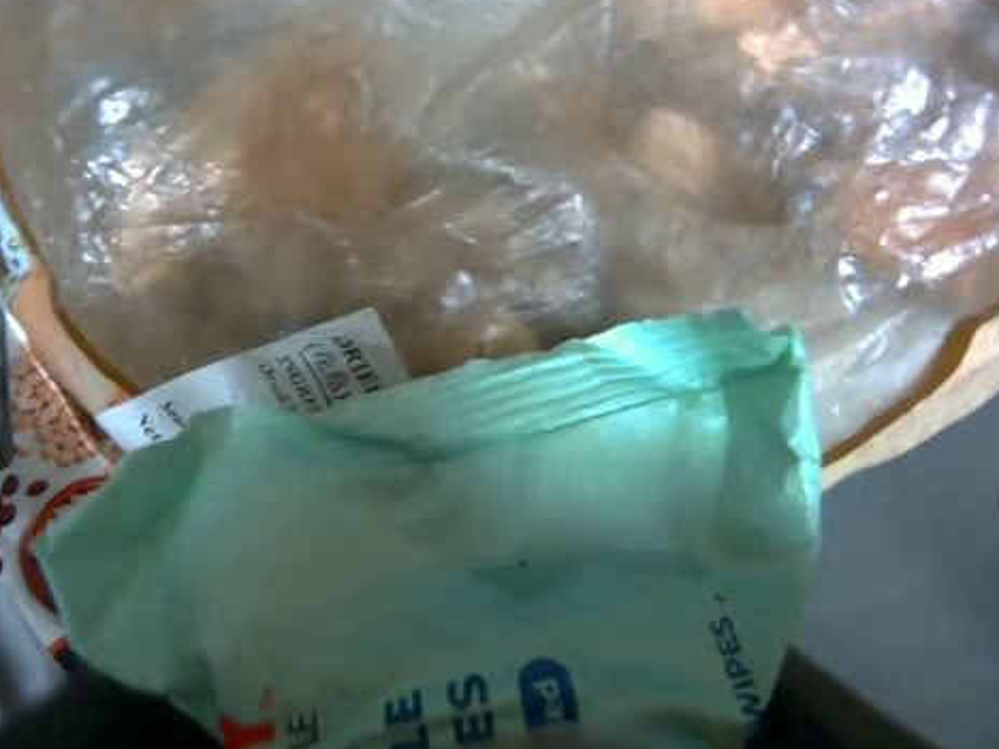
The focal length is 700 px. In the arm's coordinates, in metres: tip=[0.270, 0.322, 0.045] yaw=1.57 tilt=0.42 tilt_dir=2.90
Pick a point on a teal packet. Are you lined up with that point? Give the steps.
Teal packet: at (485, 562)
Spot straight below the gripper: (458, 621)
Error right in the picture ≈ 0.001 m
Error up in the picture ≈ 0.017 m
Picture right, in the arm's axes = (cos(yaw), sin(yaw)) = (cos(1.57), sin(1.57)) = (0.001, 1.000)
Picture up, in the arm's axes = (-sin(yaw), cos(yaw)) = (-1.000, 0.001)
Move = error right * picture right + error up * picture up = 0.001 * (0.001, 1.000) + 0.017 * (-1.000, 0.001) = (-0.017, 0.001) m
New position = tip + move = (0.270, 0.322) + (-0.017, 0.001) = (0.253, 0.323) m
Distance to move = sqrt((-0.017)^2 + 0.001^2) = 0.017 m
Lined up (within 0.02 m)? 0.017 < 0.02, so yes
